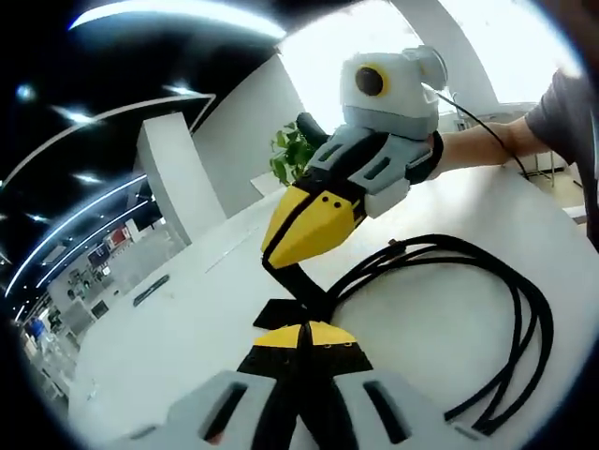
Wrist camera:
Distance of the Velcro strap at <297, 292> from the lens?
13.1 cm
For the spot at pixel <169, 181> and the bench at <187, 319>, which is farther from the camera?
the spot at pixel <169, 181>
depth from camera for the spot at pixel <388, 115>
11.5 cm
